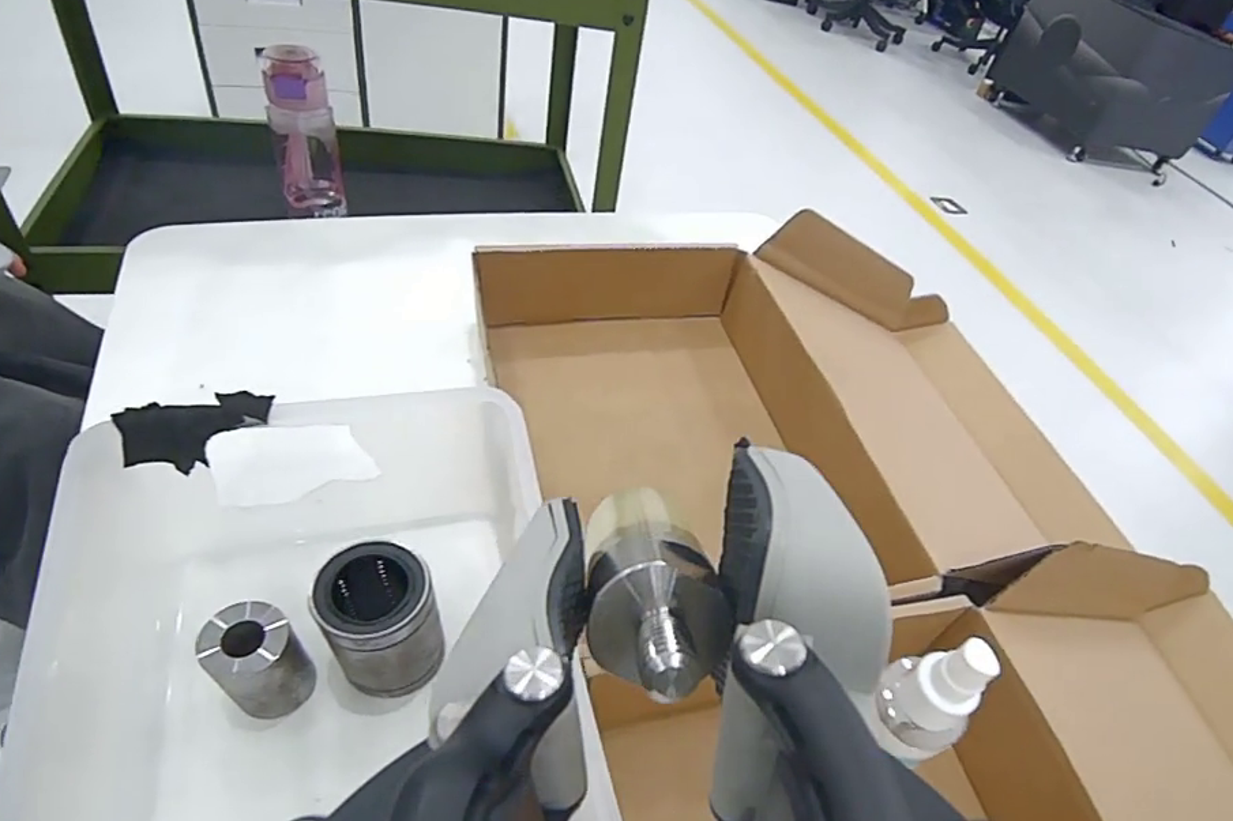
Query: Which side of the pink bottle at x=304, y=128, right or left in the image, would need padding to protect it from a sideways knock against the small white bottle at x=936, y=696?
A: left
B: right
Result: B
Query: Suppose the pink bottle at x=304, y=128 and the small white bottle at x=936, y=696 trade spots. Would the pink bottle at x=304, y=128 then be the one farther left in the image?
A: yes
B: no
Result: B
Query: With fake shallow focus locked on the nearest part of the scene, which of the threaded stud at x=641, y=609 or the short steel cylinder at x=254, y=662 would look softer?
A: the threaded stud
B: the short steel cylinder
Result: B
Query: To focus on the small white bottle at x=936, y=696 instead of the threaded stud at x=641, y=609, should a photographer set the lens farther or nearer?
A: nearer
B: farther
Result: B
Query: If the two objects were actually the same size, which would look smaller in the image, the pink bottle at x=304, y=128 or the short steel cylinder at x=254, y=662?
A: the pink bottle
B: the short steel cylinder
Result: A
Query: To wedge a folded napkin into the gap between the threaded stud at x=641, y=609 and the short steel cylinder at x=254, y=662, which side of the short steel cylinder at x=254, y=662 should it go against, from the camera's view: right or left?
A: left
B: right
Result: B
